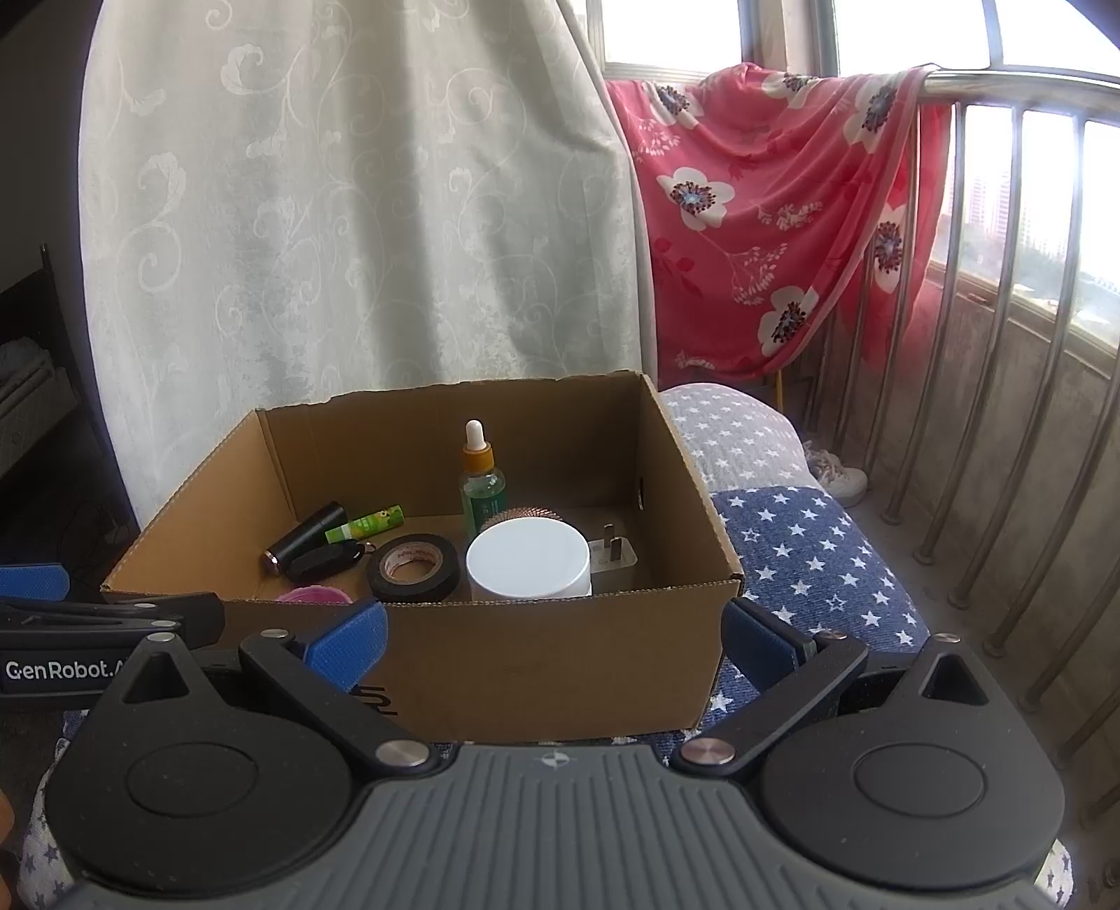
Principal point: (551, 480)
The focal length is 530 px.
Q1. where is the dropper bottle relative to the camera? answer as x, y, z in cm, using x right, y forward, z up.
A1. -4.9, 35.2, -0.5

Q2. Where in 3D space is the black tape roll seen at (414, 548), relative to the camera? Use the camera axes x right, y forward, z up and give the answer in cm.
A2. -10.2, 36.5, -5.1

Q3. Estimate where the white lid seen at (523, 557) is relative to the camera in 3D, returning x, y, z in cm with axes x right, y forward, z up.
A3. -1.3, 20.9, -3.2

